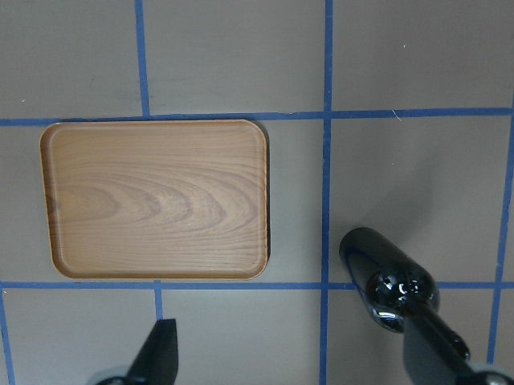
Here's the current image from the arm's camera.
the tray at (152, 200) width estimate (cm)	22.2
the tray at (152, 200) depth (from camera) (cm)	52.1
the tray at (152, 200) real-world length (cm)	31.2
